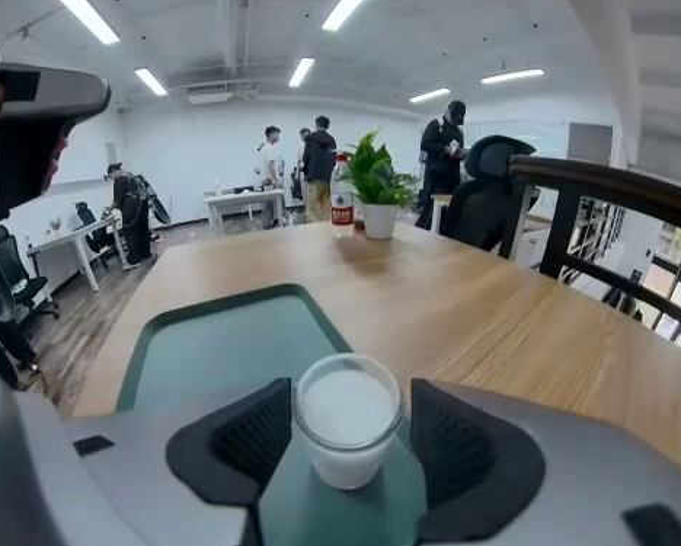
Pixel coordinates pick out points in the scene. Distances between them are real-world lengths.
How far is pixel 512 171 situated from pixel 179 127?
21.356ft

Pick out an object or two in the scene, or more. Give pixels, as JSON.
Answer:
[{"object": "cup", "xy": [348, 421]}]

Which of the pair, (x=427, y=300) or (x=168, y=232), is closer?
(x=427, y=300)

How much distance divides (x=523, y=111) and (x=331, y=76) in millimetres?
4713

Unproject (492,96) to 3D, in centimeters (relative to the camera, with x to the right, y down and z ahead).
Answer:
(367.8, -432.4, 383.8)

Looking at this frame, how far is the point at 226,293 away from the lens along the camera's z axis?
0.360 meters

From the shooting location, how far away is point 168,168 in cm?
438.7

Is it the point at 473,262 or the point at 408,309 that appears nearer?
the point at 408,309

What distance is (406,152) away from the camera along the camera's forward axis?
20.482 ft

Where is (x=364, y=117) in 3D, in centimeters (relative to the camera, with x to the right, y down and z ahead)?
(65.3, -439.0, 542.8)

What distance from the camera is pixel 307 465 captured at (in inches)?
5.43

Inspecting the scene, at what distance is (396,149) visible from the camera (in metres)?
6.106

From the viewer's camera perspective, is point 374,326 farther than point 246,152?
No

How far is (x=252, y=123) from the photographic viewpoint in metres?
4.649

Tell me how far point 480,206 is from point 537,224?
85.6cm

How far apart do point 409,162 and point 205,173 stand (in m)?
5.913

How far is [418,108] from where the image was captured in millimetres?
5556

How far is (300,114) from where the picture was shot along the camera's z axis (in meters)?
4.918
